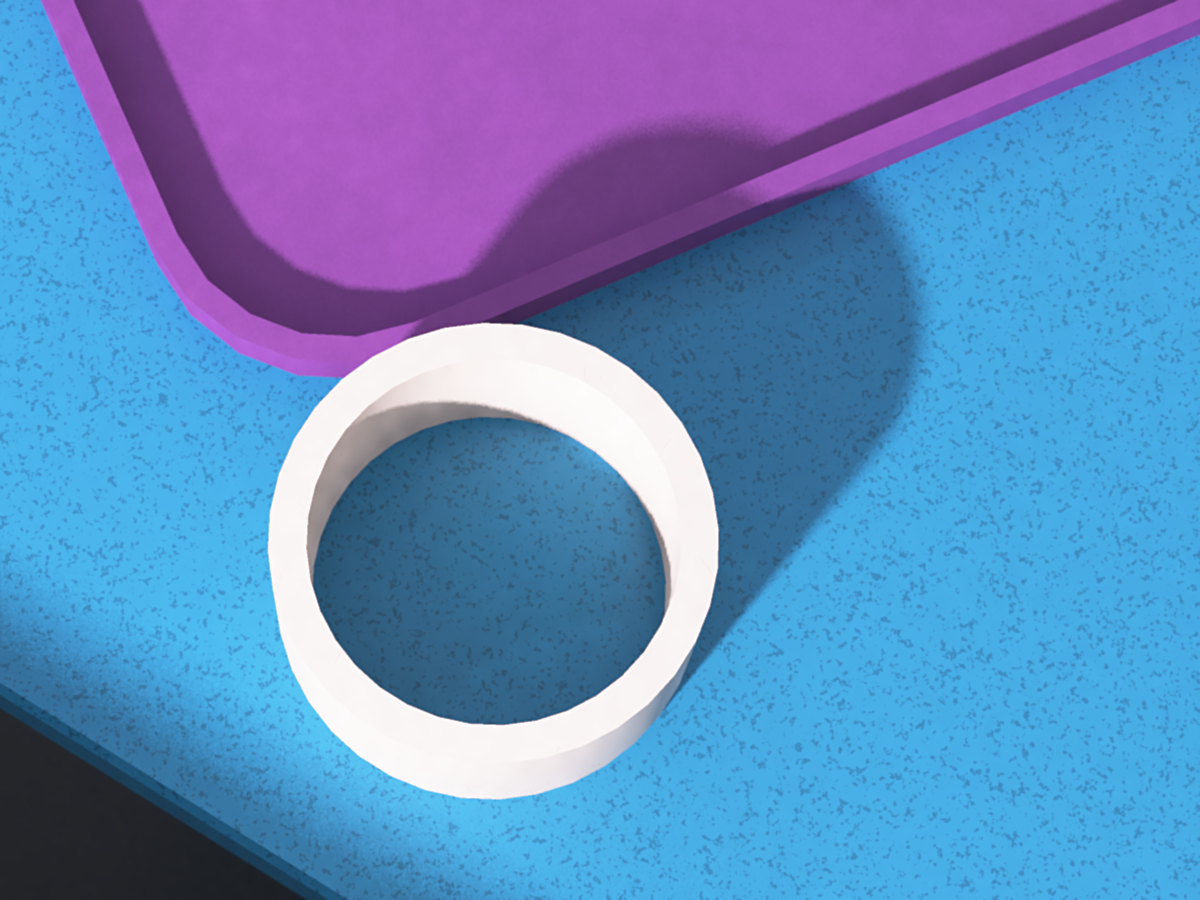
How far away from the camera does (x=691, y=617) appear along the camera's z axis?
0.776 m

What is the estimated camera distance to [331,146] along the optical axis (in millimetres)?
843

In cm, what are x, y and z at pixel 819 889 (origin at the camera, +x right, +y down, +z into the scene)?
(4.6, 9.3, 81.2)

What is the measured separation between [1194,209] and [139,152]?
0.233 metres

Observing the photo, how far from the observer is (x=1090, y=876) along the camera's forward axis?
2.675ft

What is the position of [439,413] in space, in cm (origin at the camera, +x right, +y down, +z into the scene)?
(-3.4, -0.8, 82.3)

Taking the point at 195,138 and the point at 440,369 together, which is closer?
the point at 440,369

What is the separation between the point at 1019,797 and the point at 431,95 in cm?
20.0

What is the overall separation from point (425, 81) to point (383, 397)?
0.307 feet

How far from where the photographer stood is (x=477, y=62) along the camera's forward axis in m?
0.849

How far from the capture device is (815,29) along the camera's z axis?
855 mm

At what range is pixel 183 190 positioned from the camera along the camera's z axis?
0.839 metres

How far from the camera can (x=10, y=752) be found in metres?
1.541

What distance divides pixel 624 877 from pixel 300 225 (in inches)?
6.24

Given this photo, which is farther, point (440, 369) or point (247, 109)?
point (247, 109)

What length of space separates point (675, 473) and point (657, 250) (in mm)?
69

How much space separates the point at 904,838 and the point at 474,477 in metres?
0.120

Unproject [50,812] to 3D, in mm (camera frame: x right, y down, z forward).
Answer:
(-220, 145, 1536)

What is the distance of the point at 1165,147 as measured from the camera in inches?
33.67

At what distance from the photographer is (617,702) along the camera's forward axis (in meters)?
0.771
